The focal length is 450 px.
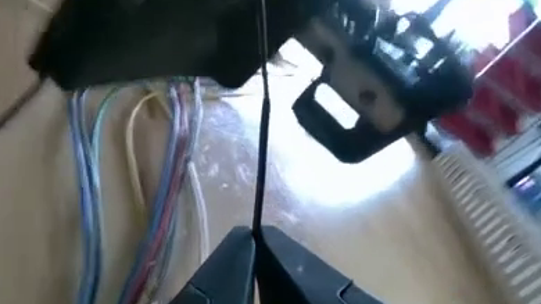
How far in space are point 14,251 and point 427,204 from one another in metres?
0.43

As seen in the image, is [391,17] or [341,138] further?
[341,138]

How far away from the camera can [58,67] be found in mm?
81

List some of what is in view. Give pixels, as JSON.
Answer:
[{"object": "thin dark strand", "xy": [262, 129]}]

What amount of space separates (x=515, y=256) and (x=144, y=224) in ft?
1.20

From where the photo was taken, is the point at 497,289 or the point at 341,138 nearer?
the point at 341,138

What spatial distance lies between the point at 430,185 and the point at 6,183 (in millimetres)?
485

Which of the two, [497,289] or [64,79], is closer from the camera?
[64,79]

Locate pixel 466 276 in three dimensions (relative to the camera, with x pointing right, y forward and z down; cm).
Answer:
(17.0, 40.9, 11.0)

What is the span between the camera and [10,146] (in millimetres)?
181

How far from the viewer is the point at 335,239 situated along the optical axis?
30.7cm

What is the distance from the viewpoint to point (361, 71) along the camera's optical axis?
158 millimetres

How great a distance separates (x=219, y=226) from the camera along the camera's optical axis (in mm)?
235

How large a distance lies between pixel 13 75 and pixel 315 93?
152 millimetres

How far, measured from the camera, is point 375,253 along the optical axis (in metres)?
0.33

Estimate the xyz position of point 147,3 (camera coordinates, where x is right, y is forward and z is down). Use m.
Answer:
(-0.027, 0.096, -0.032)

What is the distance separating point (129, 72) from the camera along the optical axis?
9.8 cm

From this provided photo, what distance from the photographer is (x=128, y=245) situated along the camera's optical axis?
0.18 meters
